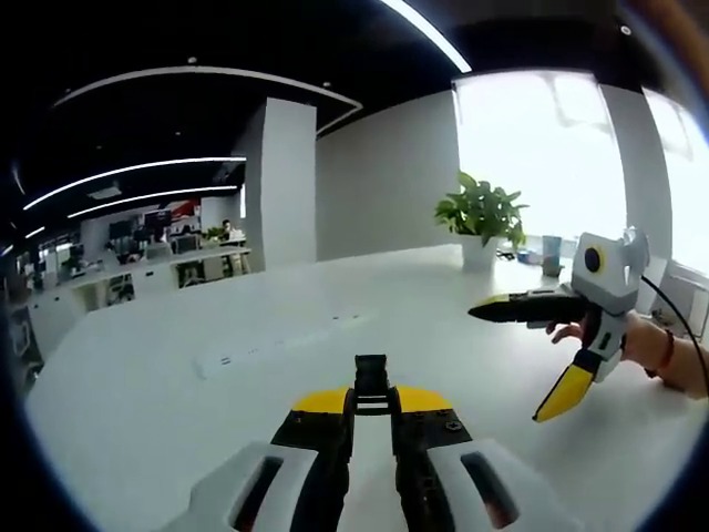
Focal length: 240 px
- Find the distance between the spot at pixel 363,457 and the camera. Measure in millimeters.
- 133 millimeters
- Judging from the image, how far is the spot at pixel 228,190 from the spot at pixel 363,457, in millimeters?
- 5507 millimeters
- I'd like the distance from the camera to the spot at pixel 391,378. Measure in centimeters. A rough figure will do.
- 23 centimeters
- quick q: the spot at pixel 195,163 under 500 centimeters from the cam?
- yes
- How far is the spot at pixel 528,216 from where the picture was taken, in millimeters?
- 1649 millimeters
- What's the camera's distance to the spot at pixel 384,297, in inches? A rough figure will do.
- 20 inches
